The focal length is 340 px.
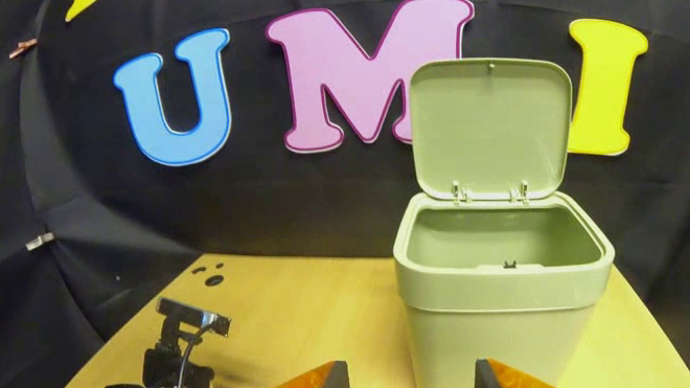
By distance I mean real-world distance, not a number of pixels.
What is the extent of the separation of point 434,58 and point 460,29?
2.81 inches

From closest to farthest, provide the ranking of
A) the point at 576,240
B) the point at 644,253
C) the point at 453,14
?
1. the point at 576,240
2. the point at 453,14
3. the point at 644,253

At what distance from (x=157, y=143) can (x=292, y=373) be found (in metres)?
0.59

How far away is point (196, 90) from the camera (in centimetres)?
59.3

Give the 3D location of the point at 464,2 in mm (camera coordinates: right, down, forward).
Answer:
(172, -359, 438)

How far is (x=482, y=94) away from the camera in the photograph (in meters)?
0.34

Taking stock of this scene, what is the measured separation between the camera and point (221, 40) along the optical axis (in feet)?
1.78

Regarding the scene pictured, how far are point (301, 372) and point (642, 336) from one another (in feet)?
1.87

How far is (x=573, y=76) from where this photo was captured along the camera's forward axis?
444mm

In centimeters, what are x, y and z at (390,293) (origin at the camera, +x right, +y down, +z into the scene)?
(8.6, 22.2, 63.2)

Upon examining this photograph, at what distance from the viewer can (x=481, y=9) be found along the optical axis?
0.44m

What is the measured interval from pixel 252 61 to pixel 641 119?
2.407ft

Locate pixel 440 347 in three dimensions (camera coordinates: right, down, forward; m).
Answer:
(0.085, 0.163, 0.274)

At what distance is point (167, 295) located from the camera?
74.8 centimetres

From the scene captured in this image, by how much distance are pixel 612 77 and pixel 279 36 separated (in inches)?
23.10

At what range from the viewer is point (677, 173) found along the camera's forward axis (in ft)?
1.47

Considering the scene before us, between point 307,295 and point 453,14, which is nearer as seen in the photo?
point 453,14

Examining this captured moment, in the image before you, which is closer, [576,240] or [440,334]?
[440,334]

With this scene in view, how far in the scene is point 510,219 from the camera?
39.4 centimetres

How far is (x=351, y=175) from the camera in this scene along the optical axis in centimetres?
64.1

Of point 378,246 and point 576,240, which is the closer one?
point 576,240

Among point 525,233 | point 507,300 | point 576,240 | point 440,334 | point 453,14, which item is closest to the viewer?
point 507,300

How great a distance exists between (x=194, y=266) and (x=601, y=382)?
3.212 ft
